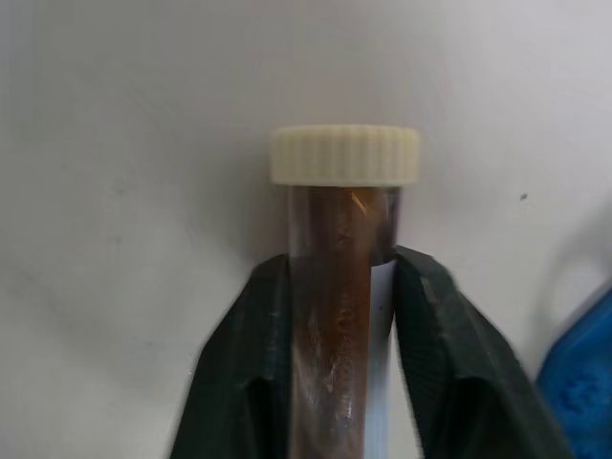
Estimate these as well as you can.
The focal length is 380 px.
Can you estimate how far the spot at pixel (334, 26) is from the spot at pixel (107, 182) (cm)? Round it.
7
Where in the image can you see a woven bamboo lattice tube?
no woven bamboo lattice tube in view
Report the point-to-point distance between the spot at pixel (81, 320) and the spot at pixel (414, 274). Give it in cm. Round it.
9
